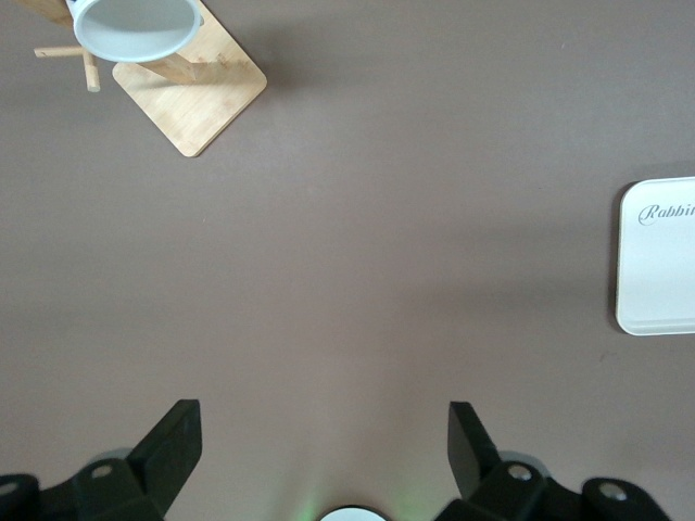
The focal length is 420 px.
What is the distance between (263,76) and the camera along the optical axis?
1.860ft

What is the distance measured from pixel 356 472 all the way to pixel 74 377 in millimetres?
487

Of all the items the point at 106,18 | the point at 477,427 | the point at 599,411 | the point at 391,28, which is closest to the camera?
the point at 477,427

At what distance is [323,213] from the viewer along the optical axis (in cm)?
60.5

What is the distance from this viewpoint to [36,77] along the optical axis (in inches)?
23.46

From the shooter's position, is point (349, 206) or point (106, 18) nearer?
point (106, 18)

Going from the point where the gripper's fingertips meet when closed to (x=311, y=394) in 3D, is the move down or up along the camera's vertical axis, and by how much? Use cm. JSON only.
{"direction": "down", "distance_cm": 14.1}

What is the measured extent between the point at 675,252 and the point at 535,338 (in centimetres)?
22.2

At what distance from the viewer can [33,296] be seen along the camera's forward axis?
0.660 metres

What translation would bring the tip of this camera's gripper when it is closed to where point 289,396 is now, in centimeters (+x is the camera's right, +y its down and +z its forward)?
(-8.7, 14.6, 49.9)

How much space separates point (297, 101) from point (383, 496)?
0.629 metres

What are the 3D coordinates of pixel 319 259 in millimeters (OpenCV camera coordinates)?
(-46, -7, 618)

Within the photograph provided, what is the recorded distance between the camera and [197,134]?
0.585m

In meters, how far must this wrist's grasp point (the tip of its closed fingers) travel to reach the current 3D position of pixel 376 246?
0.456

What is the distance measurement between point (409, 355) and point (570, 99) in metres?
0.419

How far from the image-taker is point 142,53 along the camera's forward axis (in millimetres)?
345

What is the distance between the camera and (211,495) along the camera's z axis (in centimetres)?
70.9

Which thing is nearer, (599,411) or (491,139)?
(491,139)

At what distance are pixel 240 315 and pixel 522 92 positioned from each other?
0.509 metres

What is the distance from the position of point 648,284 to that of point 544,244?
159 mm

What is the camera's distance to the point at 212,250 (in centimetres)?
62.6

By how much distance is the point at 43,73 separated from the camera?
594 mm

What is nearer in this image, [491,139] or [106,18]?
[106,18]

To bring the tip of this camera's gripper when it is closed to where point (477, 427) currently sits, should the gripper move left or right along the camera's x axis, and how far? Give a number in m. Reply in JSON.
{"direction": "right", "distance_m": 0.050}

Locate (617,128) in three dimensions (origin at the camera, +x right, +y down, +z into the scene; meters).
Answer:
(0.356, -0.182, 0.557)

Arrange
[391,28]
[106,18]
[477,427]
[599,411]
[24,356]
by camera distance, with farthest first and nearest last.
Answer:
[24,356] → [599,411] → [391,28] → [106,18] → [477,427]

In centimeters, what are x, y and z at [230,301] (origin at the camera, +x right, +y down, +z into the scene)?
(-18.3, 5.5, 64.0)
